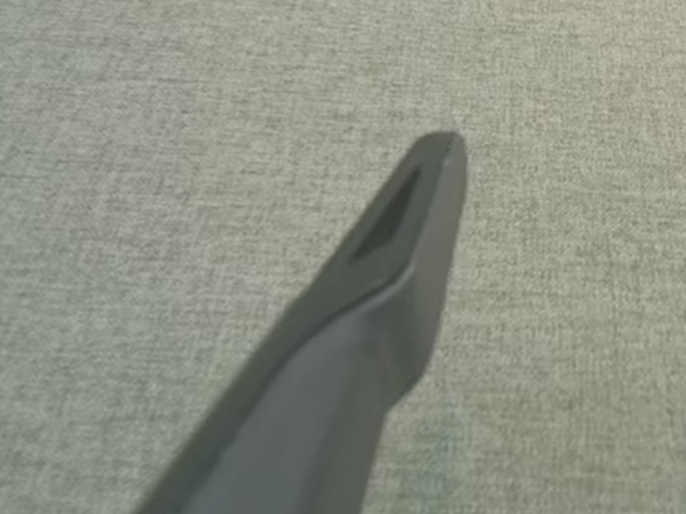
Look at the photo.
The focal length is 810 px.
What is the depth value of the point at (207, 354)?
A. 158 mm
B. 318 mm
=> A. 158 mm
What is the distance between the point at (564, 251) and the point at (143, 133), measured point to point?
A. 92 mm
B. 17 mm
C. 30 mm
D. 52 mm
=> A. 92 mm
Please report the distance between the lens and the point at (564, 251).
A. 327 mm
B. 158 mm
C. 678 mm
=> B. 158 mm
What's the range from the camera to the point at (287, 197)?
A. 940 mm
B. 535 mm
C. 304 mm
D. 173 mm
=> D. 173 mm
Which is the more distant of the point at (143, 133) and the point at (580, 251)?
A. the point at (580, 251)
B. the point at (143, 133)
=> B. the point at (143, 133)
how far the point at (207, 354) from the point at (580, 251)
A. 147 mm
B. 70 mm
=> B. 70 mm
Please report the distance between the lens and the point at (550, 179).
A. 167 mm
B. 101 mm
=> A. 167 mm
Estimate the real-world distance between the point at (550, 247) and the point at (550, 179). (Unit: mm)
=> 17 mm
